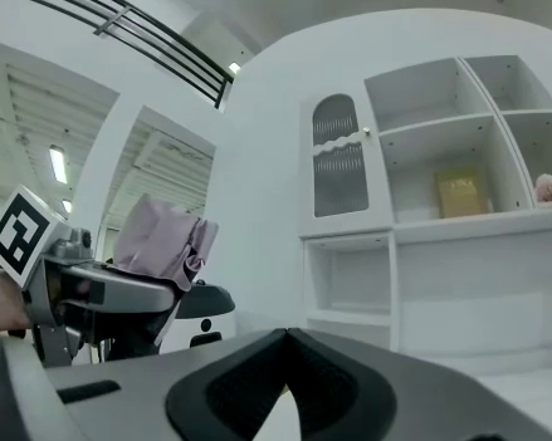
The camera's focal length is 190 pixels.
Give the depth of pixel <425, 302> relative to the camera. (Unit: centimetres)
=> 51.5 centimetres
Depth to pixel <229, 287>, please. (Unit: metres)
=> 1.163 metres
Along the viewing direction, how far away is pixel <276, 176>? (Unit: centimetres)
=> 114.0 centimetres
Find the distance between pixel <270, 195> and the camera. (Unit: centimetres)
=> 112.4 centimetres
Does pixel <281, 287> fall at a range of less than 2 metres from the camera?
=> Yes
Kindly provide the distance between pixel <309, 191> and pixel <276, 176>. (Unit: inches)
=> 21.0 inches
